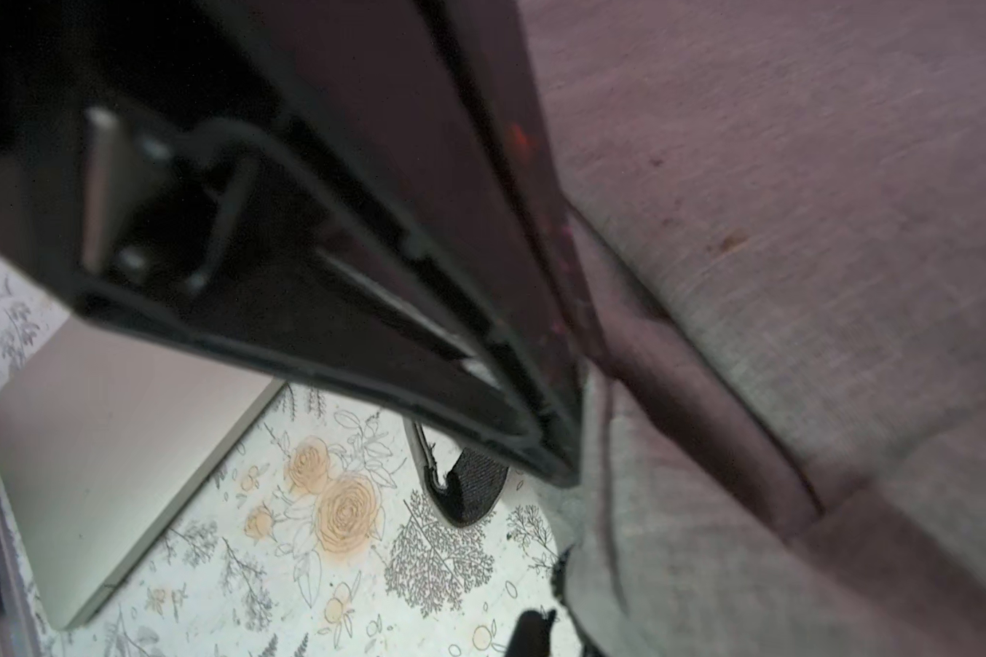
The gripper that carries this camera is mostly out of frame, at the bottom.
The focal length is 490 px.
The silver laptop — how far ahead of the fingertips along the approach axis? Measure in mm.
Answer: 210
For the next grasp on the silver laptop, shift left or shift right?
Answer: left
